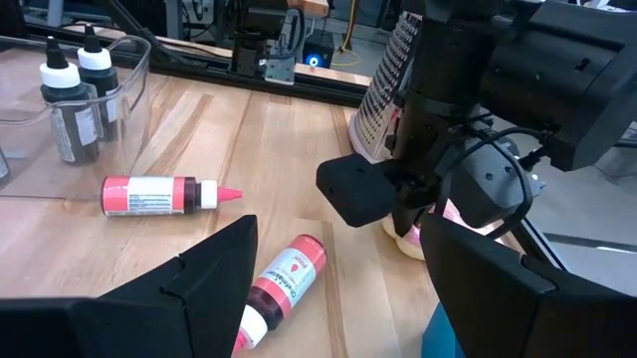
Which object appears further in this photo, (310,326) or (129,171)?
(129,171)

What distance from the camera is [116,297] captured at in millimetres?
59

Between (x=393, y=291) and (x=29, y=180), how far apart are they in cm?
33.9

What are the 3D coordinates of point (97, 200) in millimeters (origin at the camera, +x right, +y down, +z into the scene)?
(-208, 22, 302)

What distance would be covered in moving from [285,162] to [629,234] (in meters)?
2.63

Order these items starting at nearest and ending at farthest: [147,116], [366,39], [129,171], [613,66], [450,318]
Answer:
1. [450,318]
2. [613,66]
3. [129,171]
4. [147,116]
5. [366,39]

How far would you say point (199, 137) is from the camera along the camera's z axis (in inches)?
16.34

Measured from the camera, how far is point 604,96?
0.480 feet

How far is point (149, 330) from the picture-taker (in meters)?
0.05

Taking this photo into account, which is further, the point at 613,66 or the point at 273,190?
the point at 273,190

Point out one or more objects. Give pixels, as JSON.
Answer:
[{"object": "donut", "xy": [413, 240]}]

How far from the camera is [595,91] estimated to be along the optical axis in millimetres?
149

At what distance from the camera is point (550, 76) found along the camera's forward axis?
0.16m

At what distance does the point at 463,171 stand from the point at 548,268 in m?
0.17

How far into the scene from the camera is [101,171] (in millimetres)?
295

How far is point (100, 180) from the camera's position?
300 mm

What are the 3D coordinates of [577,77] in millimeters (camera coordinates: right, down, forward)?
(126, -48, 154)

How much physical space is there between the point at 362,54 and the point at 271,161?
11.183 feet
